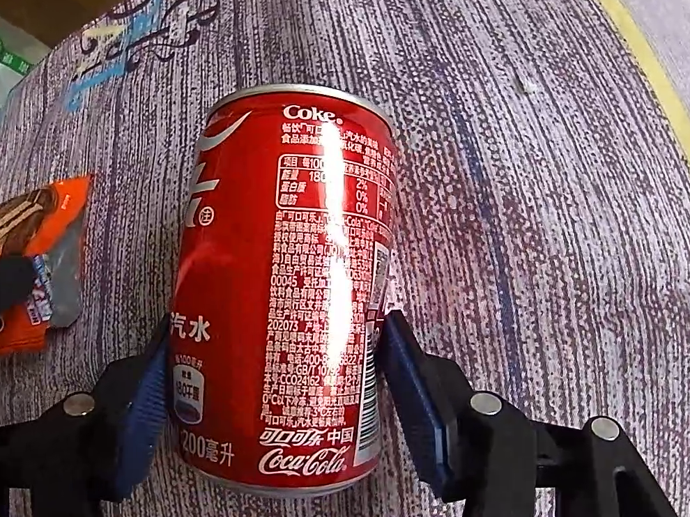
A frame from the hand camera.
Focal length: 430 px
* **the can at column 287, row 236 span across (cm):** 5.4
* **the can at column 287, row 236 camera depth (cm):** 10.1
